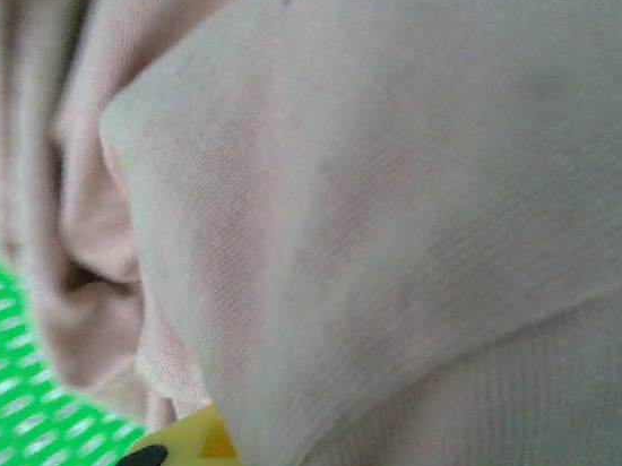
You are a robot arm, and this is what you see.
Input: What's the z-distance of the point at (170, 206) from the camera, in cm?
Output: 8.0 centimeters
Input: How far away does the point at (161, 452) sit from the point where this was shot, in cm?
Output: 6.3 centimeters
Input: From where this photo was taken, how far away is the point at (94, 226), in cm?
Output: 13.0 centimeters
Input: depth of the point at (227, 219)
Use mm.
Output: 74 millimeters
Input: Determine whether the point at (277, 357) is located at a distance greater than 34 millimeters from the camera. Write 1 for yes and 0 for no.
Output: 1
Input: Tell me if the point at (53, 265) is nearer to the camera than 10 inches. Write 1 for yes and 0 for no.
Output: 1
